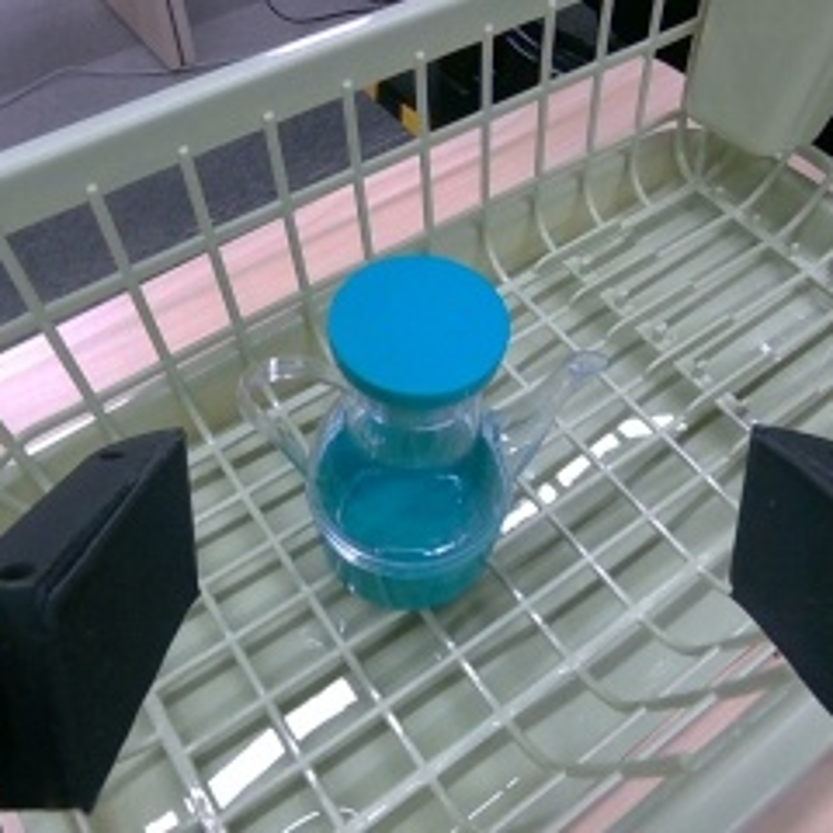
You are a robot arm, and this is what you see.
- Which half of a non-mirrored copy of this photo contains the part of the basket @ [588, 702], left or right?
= right
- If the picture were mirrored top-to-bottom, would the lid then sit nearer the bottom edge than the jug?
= yes
